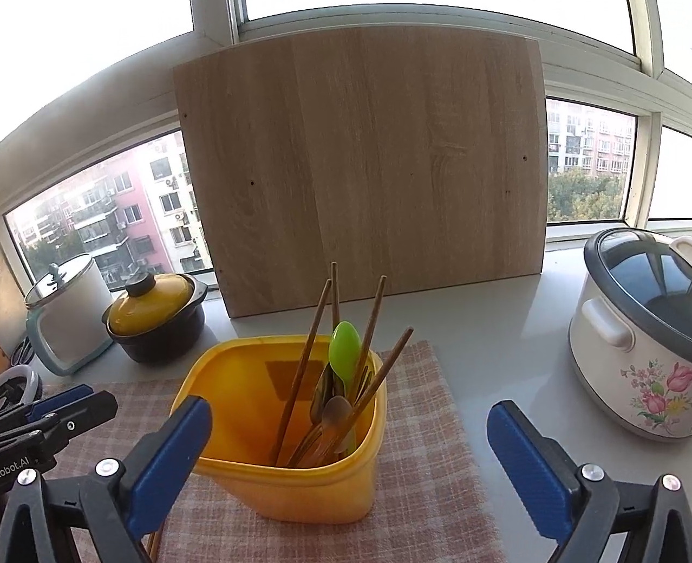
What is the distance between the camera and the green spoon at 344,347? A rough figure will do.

230 millimeters

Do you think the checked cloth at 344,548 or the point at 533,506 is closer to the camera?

the point at 533,506

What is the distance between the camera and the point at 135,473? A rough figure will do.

61 millimeters

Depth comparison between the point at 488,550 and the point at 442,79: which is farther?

the point at 442,79

